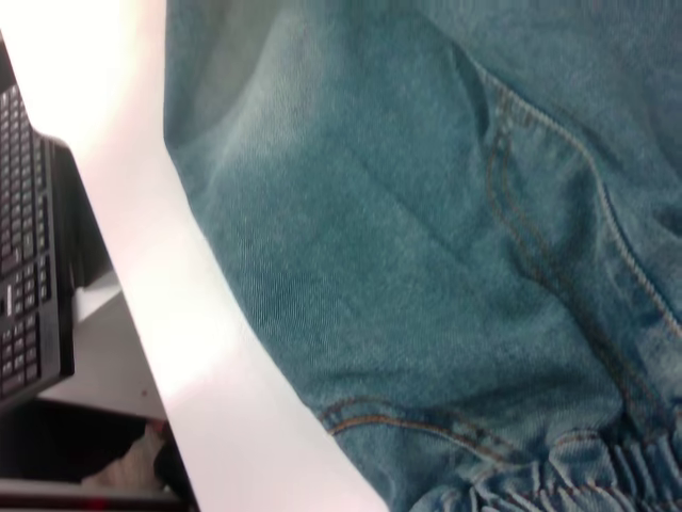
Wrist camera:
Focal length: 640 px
Quick one: point (171, 335) nearer the lens than point (96, 175)?
Answer: yes
how far away is point (76, 15) from the camera in this shot
(in cm) Round it.
Answer: about 50 cm
How far is point (227, 19) from me, looking through this camera, in cm? Round it.
Answer: about 40 cm
How far into the scene is point (213, 302), counting from the camera, in cm? Round it.
Answer: about 34 cm
Need the farther of point (115, 218) and point (290, 185) from the camera.
Answer: point (115, 218)
